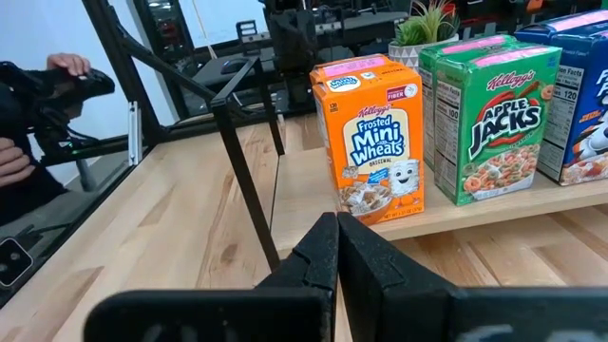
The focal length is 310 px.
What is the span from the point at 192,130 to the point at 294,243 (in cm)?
55.9

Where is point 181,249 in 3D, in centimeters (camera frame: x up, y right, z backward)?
(-9.2, -15.3, -36.7)

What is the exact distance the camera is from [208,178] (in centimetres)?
52.3

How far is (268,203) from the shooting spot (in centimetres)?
41.8

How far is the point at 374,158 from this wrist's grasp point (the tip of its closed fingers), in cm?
14.2

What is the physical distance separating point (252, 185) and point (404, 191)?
126 mm

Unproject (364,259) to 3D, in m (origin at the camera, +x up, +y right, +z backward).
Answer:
(-0.020, 0.012, -0.070)

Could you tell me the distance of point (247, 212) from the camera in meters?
0.410

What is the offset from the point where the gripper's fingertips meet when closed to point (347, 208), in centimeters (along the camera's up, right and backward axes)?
(-1.2, 2.2, -15.5)

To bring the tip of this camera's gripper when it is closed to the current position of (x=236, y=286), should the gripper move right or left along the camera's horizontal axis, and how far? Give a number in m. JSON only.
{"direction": "left", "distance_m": 0.082}

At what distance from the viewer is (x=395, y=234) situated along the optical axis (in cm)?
26.5

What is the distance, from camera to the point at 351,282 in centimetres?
8.1

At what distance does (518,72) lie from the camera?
0.218 metres

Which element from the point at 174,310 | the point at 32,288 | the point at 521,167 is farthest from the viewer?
the point at 32,288

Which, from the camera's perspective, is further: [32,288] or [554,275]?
[32,288]

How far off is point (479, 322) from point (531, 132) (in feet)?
0.872

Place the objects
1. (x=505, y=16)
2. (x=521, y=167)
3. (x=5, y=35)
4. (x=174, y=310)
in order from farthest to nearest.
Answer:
(x=505, y=16) > (x=5, y=35) > (x=521, y=167) > (x=174, y=310)

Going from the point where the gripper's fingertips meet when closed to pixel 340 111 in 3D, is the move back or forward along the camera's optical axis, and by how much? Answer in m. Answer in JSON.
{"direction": "forward", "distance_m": 0.113}

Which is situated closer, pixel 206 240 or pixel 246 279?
pixel 246 279

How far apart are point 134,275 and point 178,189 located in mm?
190

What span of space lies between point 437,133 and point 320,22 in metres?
0.364

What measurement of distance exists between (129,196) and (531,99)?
1.852 feet

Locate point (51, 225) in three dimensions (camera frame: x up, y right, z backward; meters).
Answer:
(-0.078, -0.378, -0.447)

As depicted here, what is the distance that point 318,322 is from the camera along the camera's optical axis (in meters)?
0.036

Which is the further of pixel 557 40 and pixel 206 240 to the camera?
pixel 206 240

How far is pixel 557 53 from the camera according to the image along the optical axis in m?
0.214

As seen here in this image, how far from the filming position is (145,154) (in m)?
0.693
